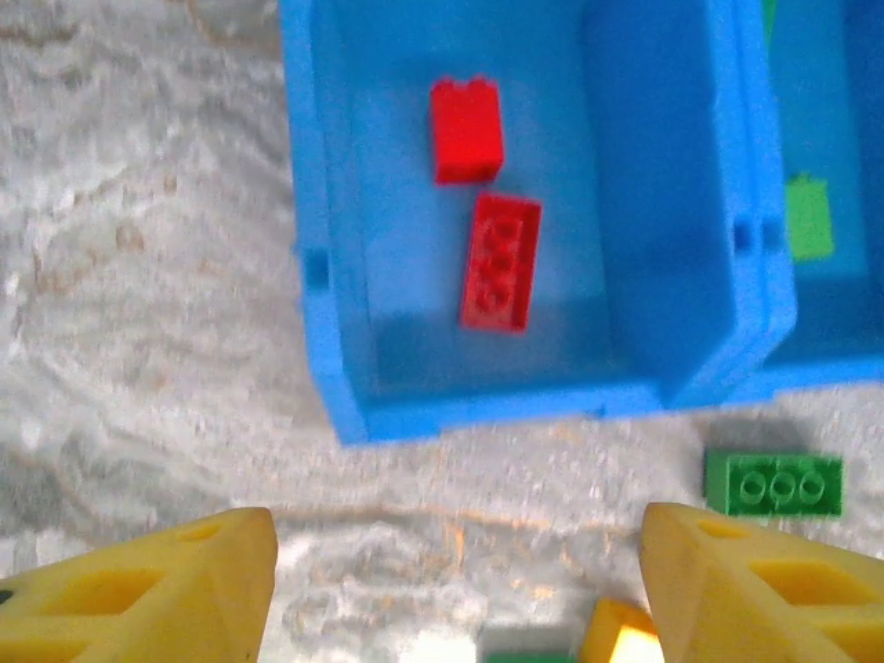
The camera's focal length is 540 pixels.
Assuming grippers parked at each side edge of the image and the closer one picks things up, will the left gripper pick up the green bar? no
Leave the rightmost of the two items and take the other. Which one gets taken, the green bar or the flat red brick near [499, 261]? the flat red brick
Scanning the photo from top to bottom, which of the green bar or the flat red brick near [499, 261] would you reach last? the green bar
